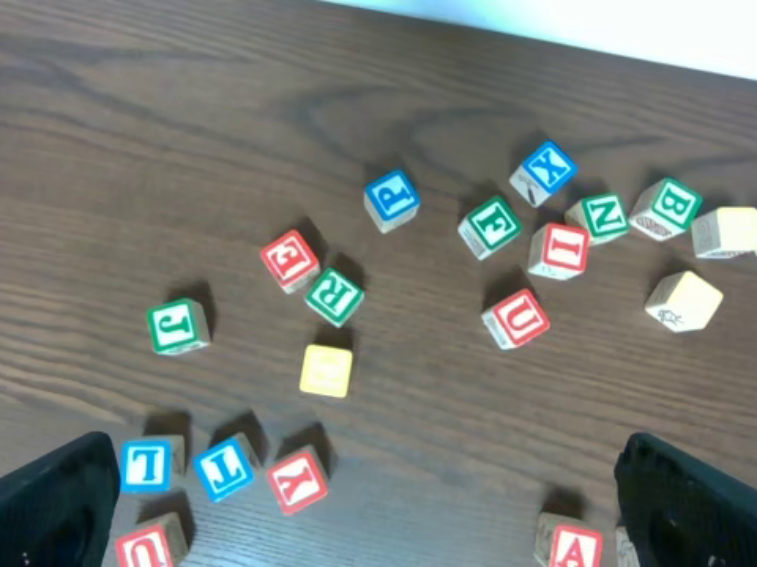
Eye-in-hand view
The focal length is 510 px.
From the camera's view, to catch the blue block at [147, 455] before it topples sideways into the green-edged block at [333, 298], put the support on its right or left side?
right
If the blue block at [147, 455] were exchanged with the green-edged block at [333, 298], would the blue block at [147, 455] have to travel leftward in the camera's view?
no
